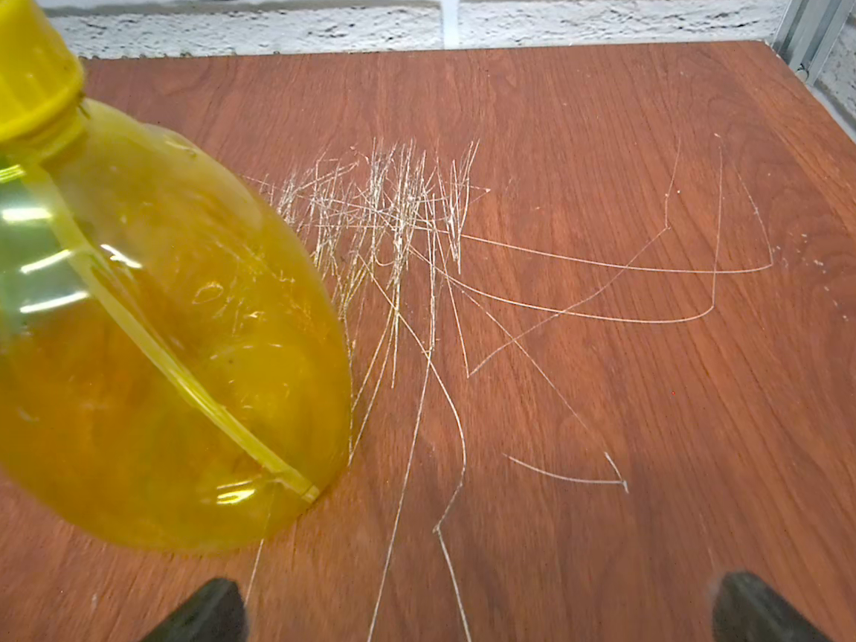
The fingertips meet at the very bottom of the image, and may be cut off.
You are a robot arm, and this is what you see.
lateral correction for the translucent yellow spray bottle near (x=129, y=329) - Left by 75 millimeters.
